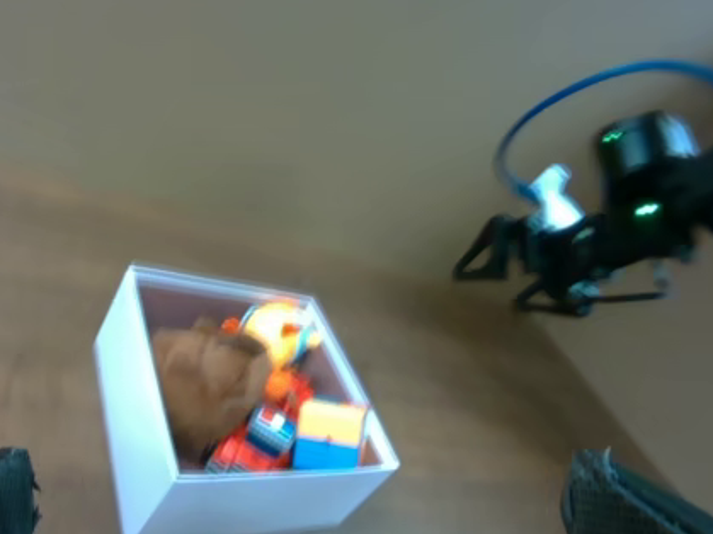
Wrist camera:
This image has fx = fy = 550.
I'd like to know which is nearer the camera: the point at column 390, row 0 or the point at column 353, row 187.
the point at column 390, row 0
camera to the point at column 412, row 337 distance pls
roughly 80.8 cm
I want to know how far the point at column 353, row 187 is from the point at column 201, row 398.
roughly 47.2 cm
Compute the depth of the point at column 279, row 424 in camera coordinates.
roughly 41.7 cm
Out of the point at column 123, row 215 and the point at column 201, row 398, which one is the farther away?
the point at column 123, row 215
Give me the depth of the point at column 193, row 439.
roughly 39.7 cm
